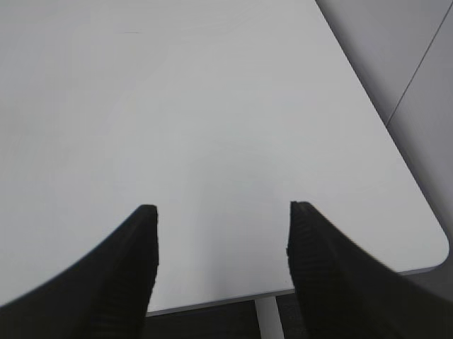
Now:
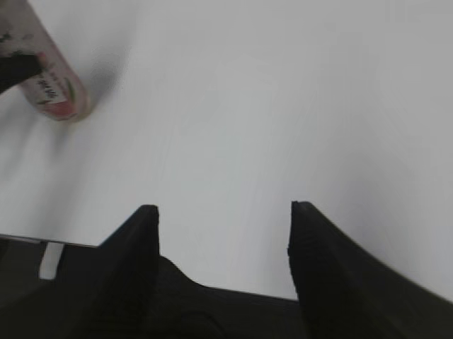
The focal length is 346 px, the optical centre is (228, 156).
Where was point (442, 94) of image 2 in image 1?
[287, 113]
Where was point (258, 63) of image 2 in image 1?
[131, 102]
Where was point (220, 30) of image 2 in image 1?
[91, 76]
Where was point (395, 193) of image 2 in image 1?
[261, 197]
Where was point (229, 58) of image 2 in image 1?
[102, 99]
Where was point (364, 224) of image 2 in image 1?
[239, 227]
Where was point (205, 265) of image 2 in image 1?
hidden
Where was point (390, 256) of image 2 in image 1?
[264, 251]
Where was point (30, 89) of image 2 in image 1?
out of view
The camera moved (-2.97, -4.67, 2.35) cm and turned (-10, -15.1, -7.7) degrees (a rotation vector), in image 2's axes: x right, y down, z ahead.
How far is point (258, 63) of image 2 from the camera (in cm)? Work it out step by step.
Match in image 1: (131, 102)
Lens distortion: small
Without the rotation = (131, 102) rotated by (10, 15.1, 7.7) degrees = (235, 34)
Parallax in y = 34 - 63 = -29 px
Pixels from centre = 34 - 156 = -122 px
Depth = (focal length * move down - pixels from centre * move ahead) / parallax = (346 * (-4.67) - (-122) * 2.35) / (-29) = (-1615.82 - (-286.7)) / (-29) = -1329.12 / (-29) = 45.8 cm
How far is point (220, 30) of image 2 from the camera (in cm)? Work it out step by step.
Match in image 1: (91, 76)
Lens distortion: small
Without the rotation = (91, 76) rotated by (10, 15.1, 7.7) degrees = (199, 4)
Parallax in y = 4 - 30 = -26 px
Pixels from centre = 4 - 156 = -152 px
Depth = (focal length * move down - pixels from centre * move ahead) / parallax = (346 * (-4.67) - (-152) * 2.35) / (-26) = (-1615.82 - (-357.2)) / (-26) = -1258.62 / (-26) = 48.4 cm
